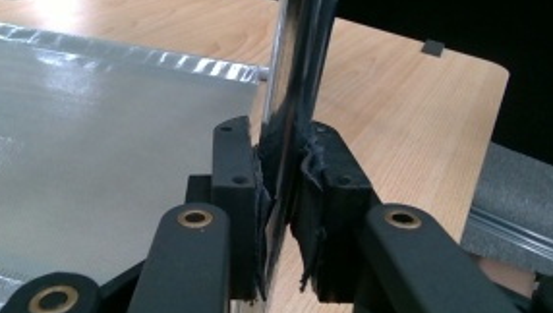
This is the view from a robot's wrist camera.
How far does the camera sit from pixel (466, 296)?
a) 6.0 centimetres
b) 10.7 centimetres
a
Which object lies further away from the lens, the chrome corner post at (298, 62) or pixel (453, 155)?
a) the chrome corner post at (298, 62)
b) pixel (453, 155)
b
Do you think pixel (186, 91) or pixel (455, 85) is closer to the camera?
a) pixel (186, 91)
b) pixel (455, 85)
a
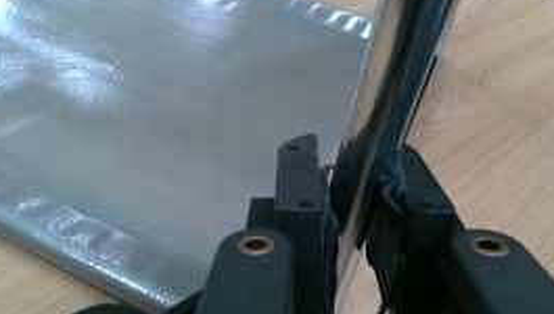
How far does the camera sit from the silver cover at (86, 76)?
a) 35.9 centimetres
b) 25.2 centimetres
b
Which object lies further away from the lens, pixel (341, 310) or pixel (237, 210)?
a) pixel (341, 310)
b) pixel (237, 210)
b
Do you think pixel (289, 107) or pixel (63, 124) is closer to the camera?
a) pixel (289, 107)
b) pixel (63, 124)
b
